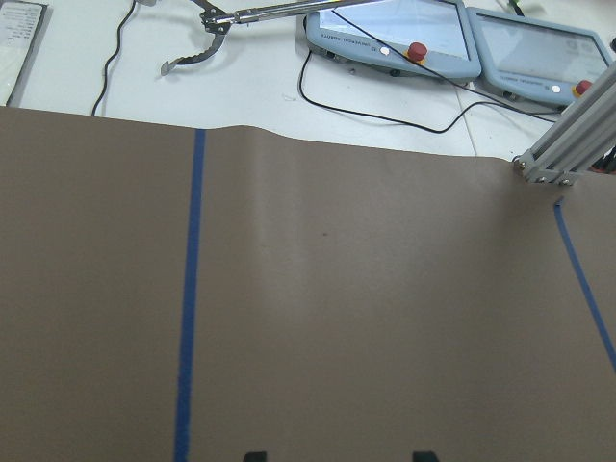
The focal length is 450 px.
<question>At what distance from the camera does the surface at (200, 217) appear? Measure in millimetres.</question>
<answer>404 mm.</answer>
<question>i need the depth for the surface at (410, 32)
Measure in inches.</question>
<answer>Its depth is about 29.9 in.</answer>
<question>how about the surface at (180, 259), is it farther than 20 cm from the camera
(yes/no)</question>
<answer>yes</answer>
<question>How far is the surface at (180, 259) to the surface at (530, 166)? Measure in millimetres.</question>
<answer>It comes to 394 mm.</answer>
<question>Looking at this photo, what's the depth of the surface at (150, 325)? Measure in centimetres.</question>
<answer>Estimated at 34.6 cm.</answer>
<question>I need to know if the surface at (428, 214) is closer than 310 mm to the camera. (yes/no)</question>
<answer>no</answer>
